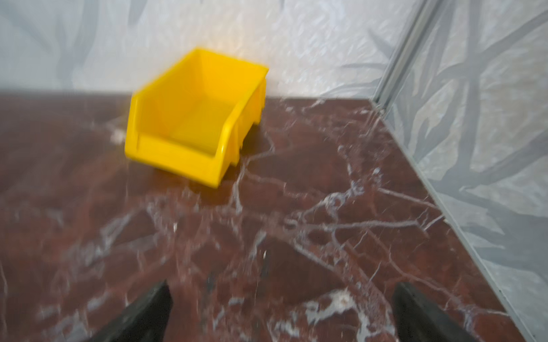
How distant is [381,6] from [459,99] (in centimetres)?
19.4

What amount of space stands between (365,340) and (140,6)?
1.599ft

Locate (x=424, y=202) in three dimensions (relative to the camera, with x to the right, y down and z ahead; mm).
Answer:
(209, 41, 307)

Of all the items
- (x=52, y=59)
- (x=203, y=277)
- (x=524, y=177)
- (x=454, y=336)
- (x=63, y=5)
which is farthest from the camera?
(x=52, y=59)

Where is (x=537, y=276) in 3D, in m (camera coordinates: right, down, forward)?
(0.305, 0.114, 0.257)

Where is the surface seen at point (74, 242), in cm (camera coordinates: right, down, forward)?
(-20.1, 6.7, 23.7)

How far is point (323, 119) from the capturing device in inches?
15.58

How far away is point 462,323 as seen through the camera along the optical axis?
0.222m

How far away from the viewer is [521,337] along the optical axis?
0.716 feet

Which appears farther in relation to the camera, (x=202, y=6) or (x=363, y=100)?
(x=363, y=100)

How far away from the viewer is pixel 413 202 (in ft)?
1.002

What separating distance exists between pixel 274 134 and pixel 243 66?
0.349ft

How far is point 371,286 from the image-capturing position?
0.773 ft

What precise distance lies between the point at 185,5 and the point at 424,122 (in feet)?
1.456

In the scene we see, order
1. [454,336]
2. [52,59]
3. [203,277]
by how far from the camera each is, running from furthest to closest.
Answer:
[52,59], [203,277], [454,336]

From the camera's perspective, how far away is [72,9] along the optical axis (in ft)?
1.076

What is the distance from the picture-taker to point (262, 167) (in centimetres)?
31.9

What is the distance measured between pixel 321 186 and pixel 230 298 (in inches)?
6.57

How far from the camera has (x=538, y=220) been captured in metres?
0.254

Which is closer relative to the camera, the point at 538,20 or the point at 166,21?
the point at 538,20

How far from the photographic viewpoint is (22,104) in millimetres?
349

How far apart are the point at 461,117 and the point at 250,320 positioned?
38.9cm

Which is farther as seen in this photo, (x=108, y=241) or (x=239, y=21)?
(x=239, y=21)
